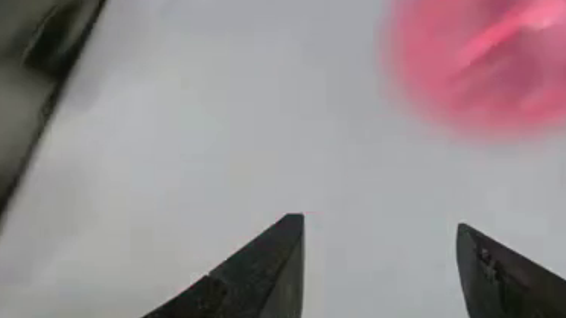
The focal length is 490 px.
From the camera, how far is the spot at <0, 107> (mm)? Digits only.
467

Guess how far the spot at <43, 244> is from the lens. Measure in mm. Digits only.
390

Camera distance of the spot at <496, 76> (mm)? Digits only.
311

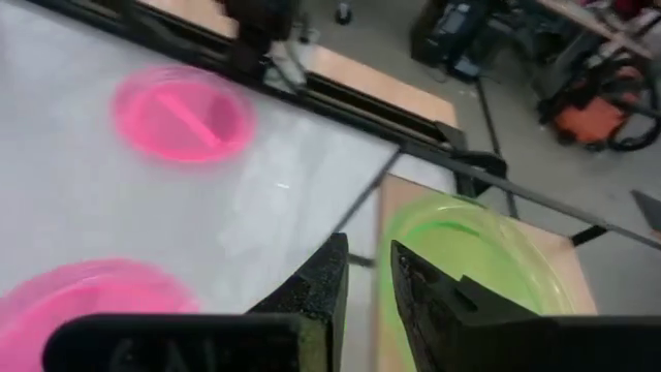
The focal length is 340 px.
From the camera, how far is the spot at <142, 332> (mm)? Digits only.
35

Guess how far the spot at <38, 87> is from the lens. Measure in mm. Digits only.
349

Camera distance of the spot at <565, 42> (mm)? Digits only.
2775

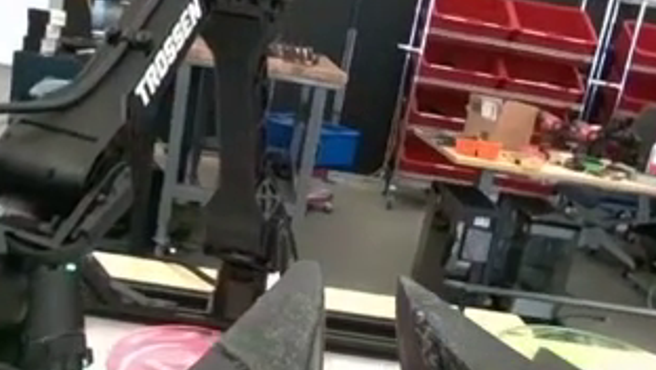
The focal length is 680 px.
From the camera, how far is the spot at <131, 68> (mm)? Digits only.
410

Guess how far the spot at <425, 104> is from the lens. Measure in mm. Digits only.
3932

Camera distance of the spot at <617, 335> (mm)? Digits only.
2993

